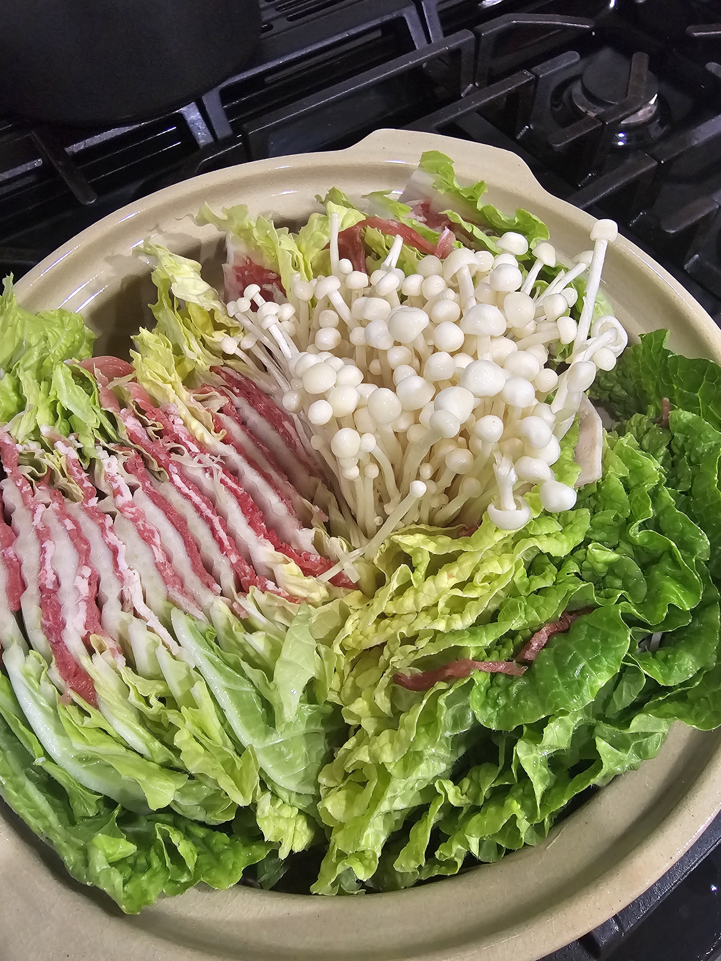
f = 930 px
Comparing how far the gas burner cap seen at [612, 88] and the enoki mushroom cluster are from the camera, the farther is the gas burner cap.
Of the black stove grate bar seen at [361, 99] and the spot at [334, 654], the camera is farther from the black stove grate bar seen at [361, 99].
Measured from the camera, the spot at [656, 506] is 39.1 cm away.
The black stove grate bar seen at [361, 99] and the gas burner cap seen at [612, 88] sit about 15.9 cm from each other.
From the look of it, the spot at [84, 619] is 37.9 cm from the camera.
The distance from the camera to the spot at [512, 124] is 56.6 cm.
